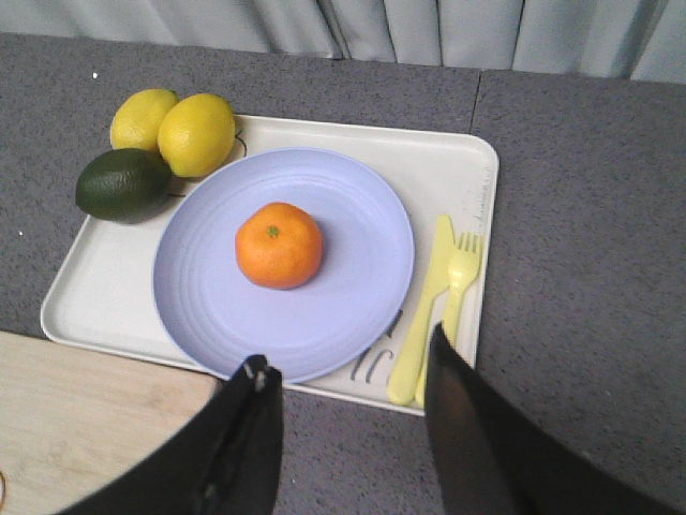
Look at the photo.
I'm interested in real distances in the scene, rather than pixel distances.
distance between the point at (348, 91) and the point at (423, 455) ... 36.3 centimetres.
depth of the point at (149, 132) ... 49.6 centimetres.
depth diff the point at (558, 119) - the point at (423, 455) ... 12.6 centimetres.
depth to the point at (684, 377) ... 39.2 centimetres.
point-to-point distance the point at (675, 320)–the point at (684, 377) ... 4.4 centimetres.
